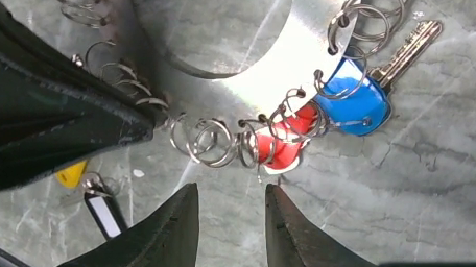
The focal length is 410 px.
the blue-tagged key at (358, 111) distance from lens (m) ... 0.168
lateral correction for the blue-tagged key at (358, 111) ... right
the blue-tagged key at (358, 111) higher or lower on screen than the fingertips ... higher
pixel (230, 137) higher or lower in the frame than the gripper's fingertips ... higher
